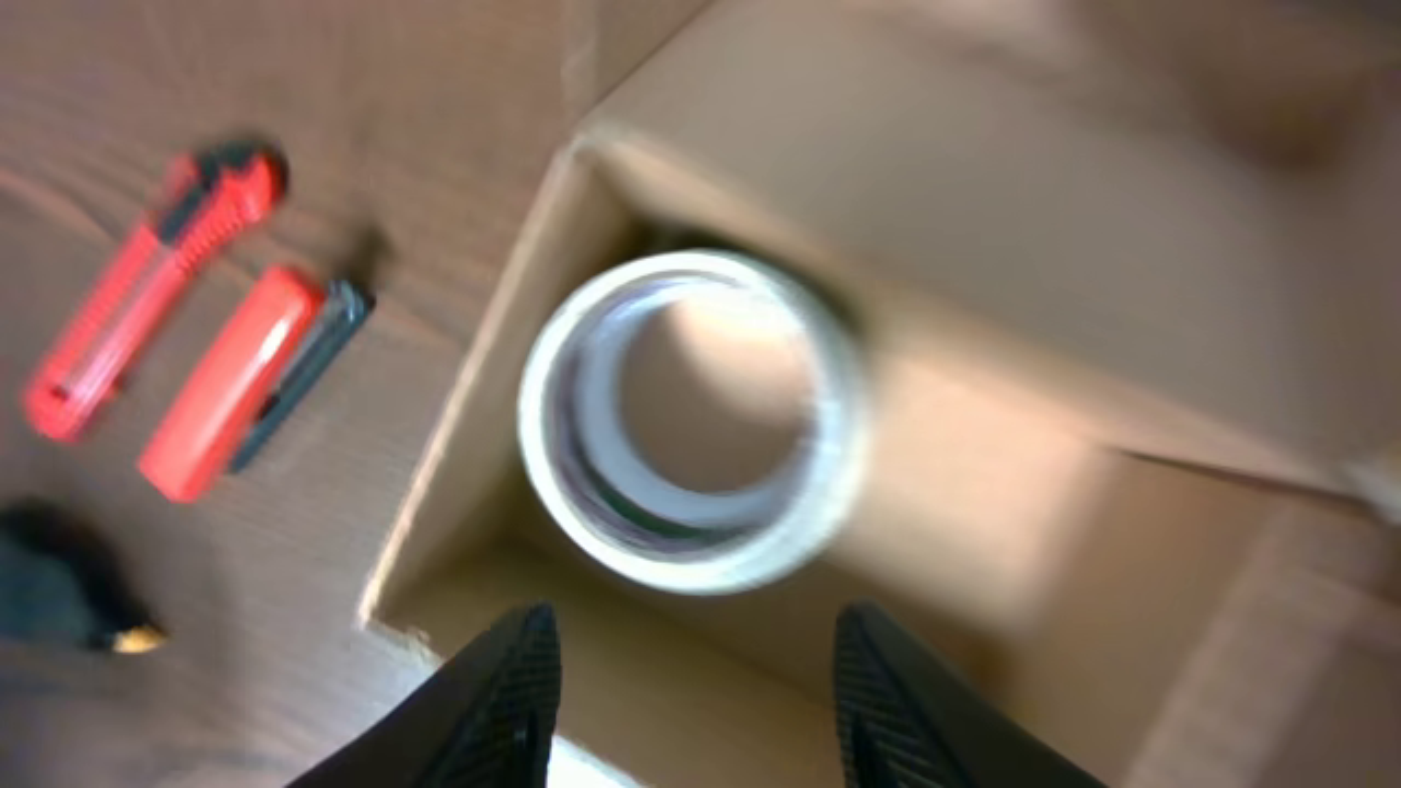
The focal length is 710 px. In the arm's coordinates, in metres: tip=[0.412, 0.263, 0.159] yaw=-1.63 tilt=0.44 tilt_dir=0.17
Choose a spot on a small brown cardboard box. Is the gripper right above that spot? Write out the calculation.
Small brown cardboard box: pixel (1034, 237)
Spot straight below the gripper: (745, 489)
Gap right in the picture ≈ 0.079 m
Gap up in the picture ≈ 0.076 m
Picture right, in the arm's axes = (cos(yaw), sin(yaw)) = (cos(-1.63), sin(-1.63)) = (-0.059, -0.998)
Picture up, in the arm's axes = (-sin(yaw), cos(yaw)) = (0.998, -0.059)
Move = gap right × picture right + gap up × picture up = 0.079 × (-0.059, -0.998) + 0.076 × (0.998, -0.059) = (0.071, -0.083) m
New position = tip + move = (0.412, 0.263) + (0.071, -0.083) = (0.483, 0.180) m
Length of the move = √(0.071² + (-0.083)²) = 0.109 m
Lined up (within 0.02 m)? 0.109 ≥ 0.02, so no
